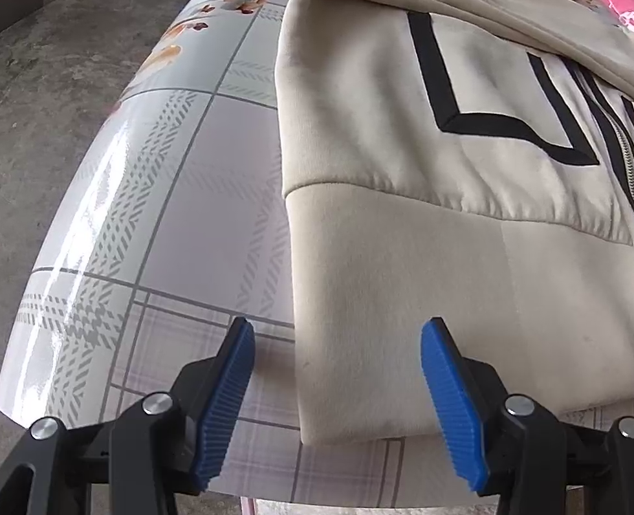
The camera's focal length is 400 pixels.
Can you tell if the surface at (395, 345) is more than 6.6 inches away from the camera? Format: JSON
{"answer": false}
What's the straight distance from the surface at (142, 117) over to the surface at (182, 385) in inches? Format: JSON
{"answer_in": 5.2}
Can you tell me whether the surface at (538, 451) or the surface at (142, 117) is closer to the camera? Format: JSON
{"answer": "surface at (538, 451)"}
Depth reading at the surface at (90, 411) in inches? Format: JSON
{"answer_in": 4.2}
